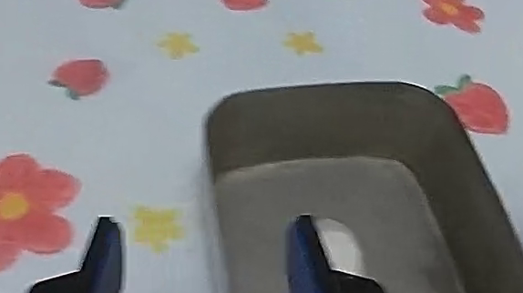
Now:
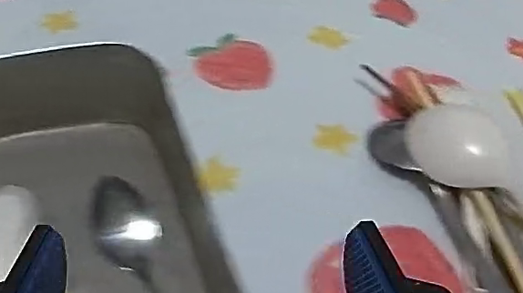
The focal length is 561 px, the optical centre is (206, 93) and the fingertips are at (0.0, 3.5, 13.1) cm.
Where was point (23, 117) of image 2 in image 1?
[294, 145]
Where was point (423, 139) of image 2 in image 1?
out of view
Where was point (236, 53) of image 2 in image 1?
[474, 94]
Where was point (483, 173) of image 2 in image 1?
out of view
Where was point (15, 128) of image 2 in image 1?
[281, 155]
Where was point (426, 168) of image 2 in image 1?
out of view
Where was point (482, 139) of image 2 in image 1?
out of view
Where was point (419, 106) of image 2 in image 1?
out of view
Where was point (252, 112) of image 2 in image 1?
[498, 157]
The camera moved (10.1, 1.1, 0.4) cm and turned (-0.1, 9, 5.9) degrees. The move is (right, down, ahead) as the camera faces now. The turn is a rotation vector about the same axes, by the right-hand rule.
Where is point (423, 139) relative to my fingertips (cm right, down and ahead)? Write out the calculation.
Same point in image 1: out of view, so can't triangulate
Estimated depth ~ 27.9 cm
Right of the camera ~ 11.4 cm
Down from the camera ~ 2.5 cm
From the fingertips = (right, down, depth) - fingertips = (11.4, 2.5, 27.9) - (0.0, 3.5, 13.1) = (11.4, -1.0, 14.8) cm
Between the fingers? no
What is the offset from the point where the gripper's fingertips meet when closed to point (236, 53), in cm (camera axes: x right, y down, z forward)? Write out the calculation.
Same point in image 1: (474, 94)
Lens distortion: too large to triangulate
Estimated depth ~ 35.7 cm
Right of the camera = (x - centre x) * depth / focal length = (236 - 206) * 35.7 / 561 = 1.9 cm
Down from the camera = (y - centre y) * depth / focal length = (53 - 93) * 35.7 / 561 = -2.5 cm
From the fingertips = (right, down, depth) - fingertips = (1.9, -2.5, 35.7) - (0.0, 3.5, 13.1) = (1.9, -6.0, 22.6) cm
Between the fingers? no
